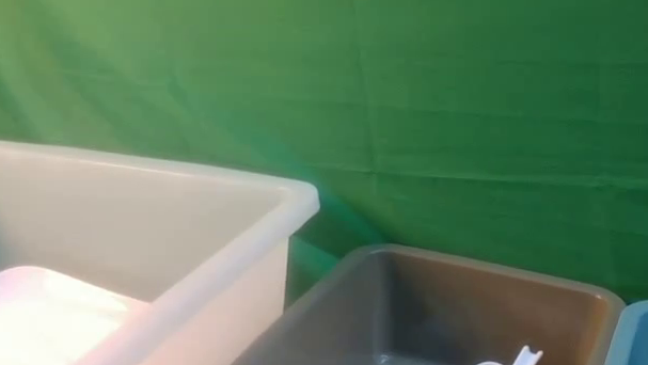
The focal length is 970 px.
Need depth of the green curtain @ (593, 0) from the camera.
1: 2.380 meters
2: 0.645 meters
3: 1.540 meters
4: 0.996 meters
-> 2: 0.645 meters
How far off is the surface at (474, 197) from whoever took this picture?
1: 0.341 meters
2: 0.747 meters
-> 2: 0.747 meters
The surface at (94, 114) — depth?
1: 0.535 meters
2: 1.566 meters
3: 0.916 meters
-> 3: 0.916 meters
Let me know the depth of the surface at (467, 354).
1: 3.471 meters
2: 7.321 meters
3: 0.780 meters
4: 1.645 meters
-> 3: 0.780 meters
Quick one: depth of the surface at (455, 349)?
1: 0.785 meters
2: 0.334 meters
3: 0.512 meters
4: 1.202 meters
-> 1: 0.785 meters
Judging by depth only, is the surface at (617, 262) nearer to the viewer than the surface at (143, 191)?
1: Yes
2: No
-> 1: Yes
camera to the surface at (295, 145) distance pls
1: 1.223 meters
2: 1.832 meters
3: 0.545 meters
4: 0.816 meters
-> 4: 0.816 meters
